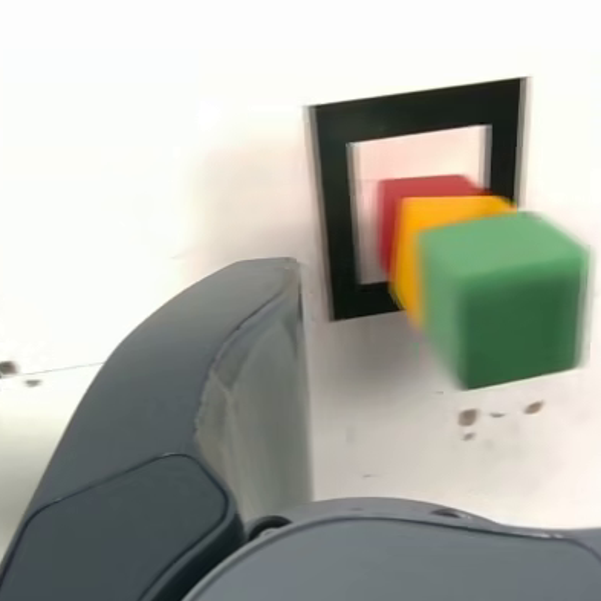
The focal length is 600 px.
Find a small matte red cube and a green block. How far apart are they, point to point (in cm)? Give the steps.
Small matte red cube: at (430, 187), depth ~ 26.3 cm
Green block: at (505, 279), depth ~ 17.9 cm
Difference in the image plane ~ 4.6 cm
Depth difference = 26.3 - 17.9 = 8.4 cm
Total distance = sqrt(difference in the image plane**2 + depth difference**2) = sqrt(4.6**2 + 8.4**2) = 9.6 cm
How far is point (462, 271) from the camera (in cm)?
18.1
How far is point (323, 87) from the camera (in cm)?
25.3
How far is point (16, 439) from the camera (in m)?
0.32
